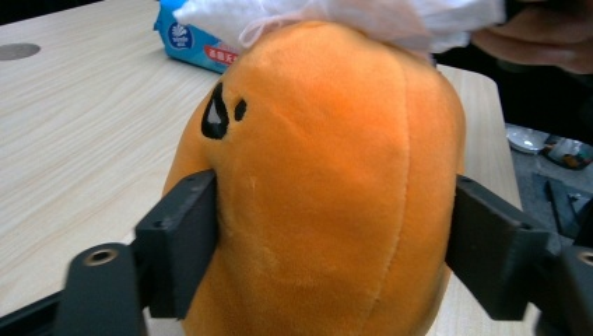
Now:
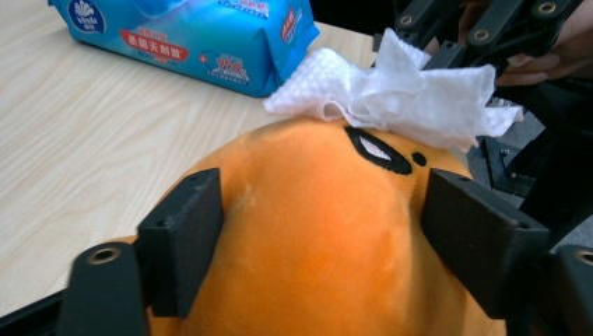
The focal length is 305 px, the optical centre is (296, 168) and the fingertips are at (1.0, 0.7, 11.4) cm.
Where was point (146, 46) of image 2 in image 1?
[222, 58]
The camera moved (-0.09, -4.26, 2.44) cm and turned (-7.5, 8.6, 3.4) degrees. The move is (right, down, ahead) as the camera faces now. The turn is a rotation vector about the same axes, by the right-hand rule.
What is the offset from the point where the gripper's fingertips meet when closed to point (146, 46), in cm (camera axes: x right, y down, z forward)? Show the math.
Same point in image 1: (222, 58)
Lens distortion: small
With the camera's turn undone = (222, 58) rotated by (7.5, -8.6, -3.4) degrees = (156, 10)
Shift in y = 10 − 46 = -36 px
Pixels from centre = 10 − 168 = -158 px
Depth = (focal length × move down − pixels from centre × move ahead) ÷ shift = (305 × (-4.26) − (-158) × 2.44) ÷ (-36) = (-1299.3 − (-385.52)) ÷ (-36) = -913.78 ÷ (-36) = 25.4 cm
Right of the camera ≈ -12.7 cm
Down from the camera ≈ -10.2 cm
From the fingertips = (right, down, depth) − fingertips = (-12.7, -10.2, 25.4) − (1.0, 0.7, 11.4) = (-13.7, -10.9, 14.0) cm
If I closed now, would that point be between the fingertips? no
